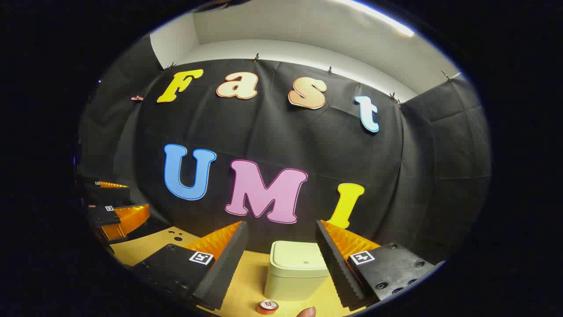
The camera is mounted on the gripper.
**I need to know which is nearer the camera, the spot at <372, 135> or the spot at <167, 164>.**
the spot at <167, 164>

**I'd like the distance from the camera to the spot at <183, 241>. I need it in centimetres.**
approximately 54.8 centimetres

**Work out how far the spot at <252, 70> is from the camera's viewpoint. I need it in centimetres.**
approximately 62.3 centimetres

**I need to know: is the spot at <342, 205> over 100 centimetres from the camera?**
no

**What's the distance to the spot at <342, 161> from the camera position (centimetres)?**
approximately 63.1 centimetres

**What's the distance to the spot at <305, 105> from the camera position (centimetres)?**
approximately 63.5 centimetres

